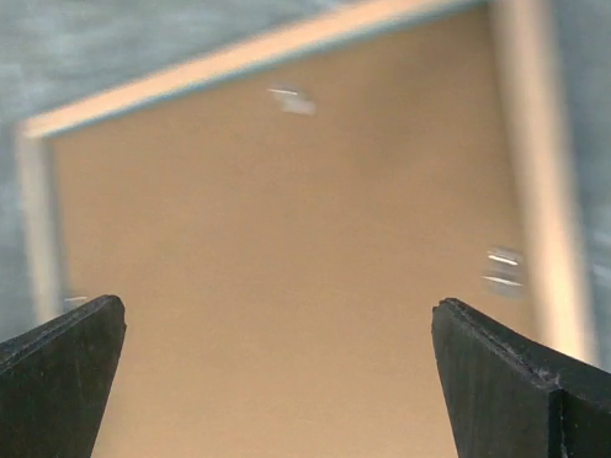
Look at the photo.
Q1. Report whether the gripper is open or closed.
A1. It is open

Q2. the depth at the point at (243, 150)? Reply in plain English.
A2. It's roughly 12.4 in from the lens.

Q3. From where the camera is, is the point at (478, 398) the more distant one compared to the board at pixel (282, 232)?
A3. no

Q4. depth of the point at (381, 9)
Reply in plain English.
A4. I'd say 10.9 in.

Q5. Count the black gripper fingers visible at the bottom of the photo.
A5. Two fingers

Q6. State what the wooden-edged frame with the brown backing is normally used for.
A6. It is normally used to hold and display a picture or photo.

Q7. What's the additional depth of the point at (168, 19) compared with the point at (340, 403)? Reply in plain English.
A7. The point at (168, 19) sits 1.9 in further back.

